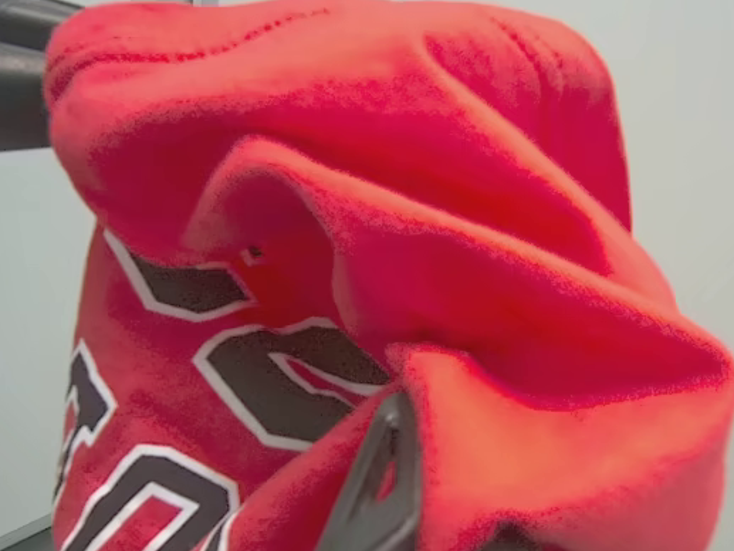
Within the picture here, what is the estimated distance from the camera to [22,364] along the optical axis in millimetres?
654

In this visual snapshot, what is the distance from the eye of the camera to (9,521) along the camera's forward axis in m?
0.68

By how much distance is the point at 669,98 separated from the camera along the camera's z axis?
0.54 meters

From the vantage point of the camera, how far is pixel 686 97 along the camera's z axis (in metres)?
0.54

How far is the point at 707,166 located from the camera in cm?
53.2

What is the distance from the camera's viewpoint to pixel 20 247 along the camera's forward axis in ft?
2.07

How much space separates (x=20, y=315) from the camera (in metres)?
0.64
